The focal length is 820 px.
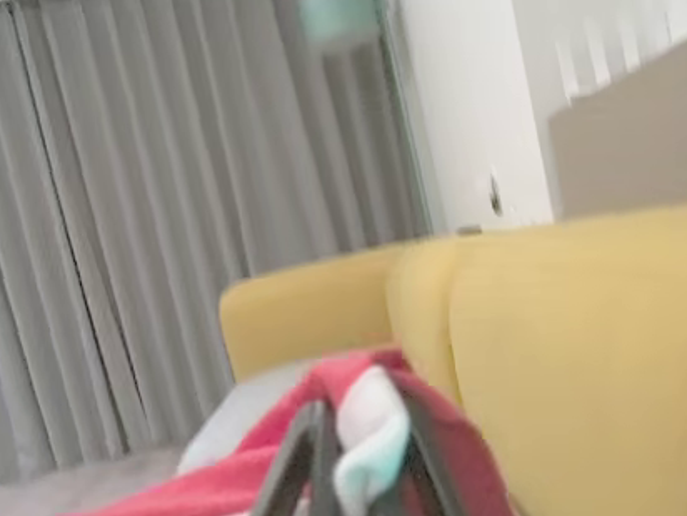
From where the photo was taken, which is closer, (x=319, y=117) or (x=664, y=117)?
(x=664, y=117)

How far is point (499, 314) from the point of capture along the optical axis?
3.673ft

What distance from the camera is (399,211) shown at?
146.07 inches

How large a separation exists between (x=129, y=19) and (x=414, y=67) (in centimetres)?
131.5

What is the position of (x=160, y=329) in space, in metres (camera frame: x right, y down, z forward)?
(-0.808, 0.323, 3.654)

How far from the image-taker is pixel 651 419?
604 millimetres

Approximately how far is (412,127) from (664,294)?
2.980 m

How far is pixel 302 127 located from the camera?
368.9 centimetres

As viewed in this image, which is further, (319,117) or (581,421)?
(319,117)

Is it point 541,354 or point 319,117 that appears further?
point 319,117

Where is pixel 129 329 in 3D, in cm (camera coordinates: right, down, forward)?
(-94.6, 32.2, 364.6)

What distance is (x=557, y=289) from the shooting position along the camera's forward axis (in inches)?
35.02

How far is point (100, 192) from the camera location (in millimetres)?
3641

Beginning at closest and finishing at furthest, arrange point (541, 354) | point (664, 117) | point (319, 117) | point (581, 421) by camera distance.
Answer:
point (581, 421), point (541, 354), point (664, 117), point (319, 117)

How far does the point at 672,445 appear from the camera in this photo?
571 millimetres

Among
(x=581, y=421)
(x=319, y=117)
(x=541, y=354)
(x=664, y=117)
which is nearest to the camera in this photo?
(x=581, y=421)

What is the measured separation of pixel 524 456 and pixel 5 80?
10.589 feet

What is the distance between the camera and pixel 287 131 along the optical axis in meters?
3.685

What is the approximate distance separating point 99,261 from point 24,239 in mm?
331

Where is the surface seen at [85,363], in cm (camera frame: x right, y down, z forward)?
(-113.9, 46.9, 363.3)

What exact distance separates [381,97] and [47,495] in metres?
2.166

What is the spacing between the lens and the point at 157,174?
143.93 inches

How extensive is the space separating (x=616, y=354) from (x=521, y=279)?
37.8cm
